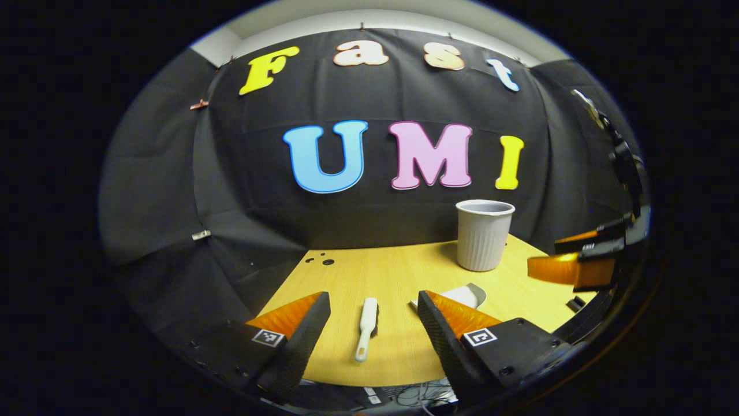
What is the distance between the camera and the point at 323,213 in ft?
2.52

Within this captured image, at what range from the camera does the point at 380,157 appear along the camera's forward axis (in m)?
0.69

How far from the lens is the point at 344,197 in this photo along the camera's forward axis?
2.440ft

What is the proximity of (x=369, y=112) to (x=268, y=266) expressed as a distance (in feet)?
2.98

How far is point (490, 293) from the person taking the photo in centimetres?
42.4

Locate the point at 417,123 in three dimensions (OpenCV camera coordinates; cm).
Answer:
(18.7, -38.2, 62.7)

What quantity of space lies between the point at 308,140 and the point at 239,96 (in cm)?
45.9

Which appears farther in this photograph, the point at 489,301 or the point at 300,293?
the point at 300,293

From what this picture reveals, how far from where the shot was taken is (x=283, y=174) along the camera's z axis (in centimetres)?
68.1

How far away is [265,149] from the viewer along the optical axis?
0.63m

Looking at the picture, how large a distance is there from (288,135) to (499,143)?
2.998 ft

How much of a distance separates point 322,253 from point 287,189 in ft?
1.33

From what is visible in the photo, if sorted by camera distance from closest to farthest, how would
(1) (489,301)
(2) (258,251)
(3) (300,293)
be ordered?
(1) (489,301) → (3) (300,293) → (2) (258,251)

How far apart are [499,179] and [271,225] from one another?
1098 millimetres

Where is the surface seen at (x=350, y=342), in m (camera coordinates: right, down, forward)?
(-0.045, 0.356, 0.331)

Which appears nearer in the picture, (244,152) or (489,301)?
(489,301)

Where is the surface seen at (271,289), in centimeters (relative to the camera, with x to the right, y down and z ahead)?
(-47.3, 43.9, 73.0)

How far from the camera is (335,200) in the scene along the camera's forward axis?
0.75 metres

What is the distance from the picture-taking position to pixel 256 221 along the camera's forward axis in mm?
758

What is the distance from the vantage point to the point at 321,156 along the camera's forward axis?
66.8 cm

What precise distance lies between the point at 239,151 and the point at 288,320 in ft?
2.67

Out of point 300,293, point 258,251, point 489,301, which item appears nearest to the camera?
point 489,301
